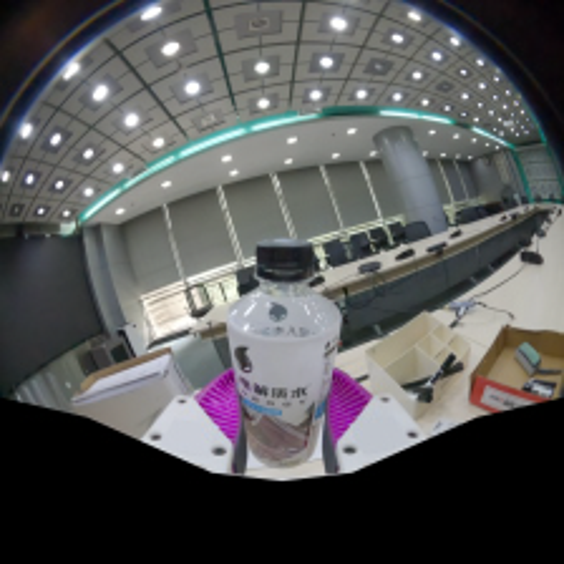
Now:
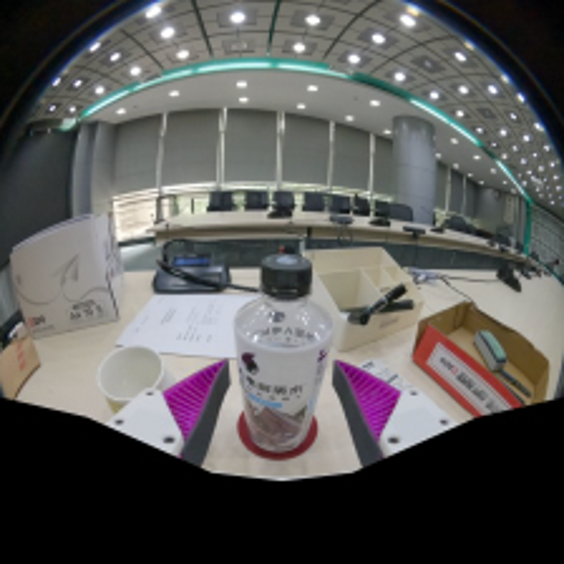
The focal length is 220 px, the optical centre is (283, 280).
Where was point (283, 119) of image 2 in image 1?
[276, 179]
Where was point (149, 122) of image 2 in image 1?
[152, 216]
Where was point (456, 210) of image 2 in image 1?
[461, 197]
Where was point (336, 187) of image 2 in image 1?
[349, 228]
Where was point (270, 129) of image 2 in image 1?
[269, 193]
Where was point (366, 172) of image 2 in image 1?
[370, 201]
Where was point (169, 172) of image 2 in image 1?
[189, 262]
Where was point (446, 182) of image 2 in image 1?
[442, 175]
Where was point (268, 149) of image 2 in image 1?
[274, 214]
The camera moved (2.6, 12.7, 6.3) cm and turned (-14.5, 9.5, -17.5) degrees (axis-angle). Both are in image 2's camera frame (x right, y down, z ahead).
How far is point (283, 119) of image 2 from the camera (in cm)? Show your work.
Same point in image 1: (276, 179)
Lens distortion: too large to triangulate
Depth by eye ≈ 421.8 cm
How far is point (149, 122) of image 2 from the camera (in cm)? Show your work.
Same point in image 1: (152, 216)
Lens distortion: too large to triangulate
Depth by eye ≈ 327.5 cm
